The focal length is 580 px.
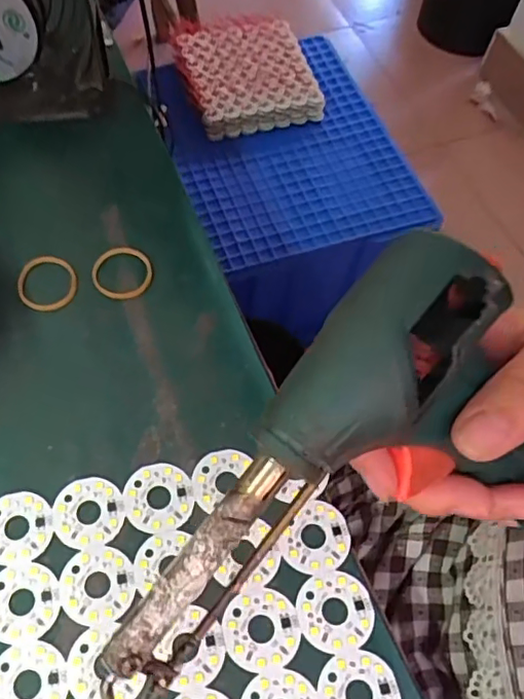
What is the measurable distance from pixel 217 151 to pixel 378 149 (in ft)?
0.92

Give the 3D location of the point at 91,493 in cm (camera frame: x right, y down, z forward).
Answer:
(-7.5, 6.4, 24.7)

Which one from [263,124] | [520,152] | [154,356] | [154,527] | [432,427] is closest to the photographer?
[432,427]

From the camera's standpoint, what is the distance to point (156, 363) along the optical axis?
0.28 m

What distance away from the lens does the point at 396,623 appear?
13.25 inches

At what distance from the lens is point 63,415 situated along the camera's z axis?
266mm

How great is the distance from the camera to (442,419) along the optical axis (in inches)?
7.99

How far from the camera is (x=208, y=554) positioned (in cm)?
17.8

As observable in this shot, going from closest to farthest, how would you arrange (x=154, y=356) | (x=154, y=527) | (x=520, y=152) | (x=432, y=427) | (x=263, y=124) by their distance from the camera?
(x=432, y=427)
(x=154, y=527)
(x=154, y=356)
(x=263, y=124)
(x=520, y=152)

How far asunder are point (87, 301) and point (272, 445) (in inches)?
6.34

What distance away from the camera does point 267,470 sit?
18.4 centimetres

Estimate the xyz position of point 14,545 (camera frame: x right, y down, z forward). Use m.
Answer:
(-0.105, 0.083, 0.234)

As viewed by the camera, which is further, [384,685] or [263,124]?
[263,124]

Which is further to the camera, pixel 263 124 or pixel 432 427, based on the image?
pixel 263 124

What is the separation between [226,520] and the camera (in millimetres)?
180

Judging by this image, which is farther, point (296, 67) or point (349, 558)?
point (296, 67)

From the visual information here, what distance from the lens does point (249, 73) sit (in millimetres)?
1071

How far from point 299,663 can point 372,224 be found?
2.741 ft

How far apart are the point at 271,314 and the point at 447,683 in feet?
2.38

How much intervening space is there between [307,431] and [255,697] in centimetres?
11.5

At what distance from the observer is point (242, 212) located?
0.97m

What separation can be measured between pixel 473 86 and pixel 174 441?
5.190 ft

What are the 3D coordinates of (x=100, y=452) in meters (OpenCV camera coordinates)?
(-0.074, 0.047, 0.258)
